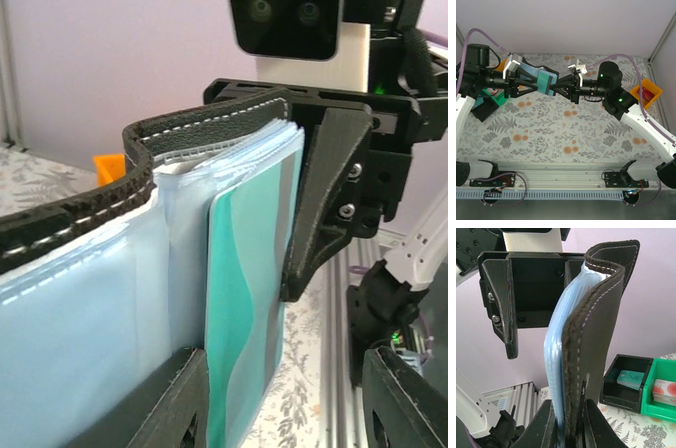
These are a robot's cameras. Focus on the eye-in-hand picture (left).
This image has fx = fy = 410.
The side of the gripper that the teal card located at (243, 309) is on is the left.
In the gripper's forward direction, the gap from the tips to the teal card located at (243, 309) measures 1.1 centimetres.
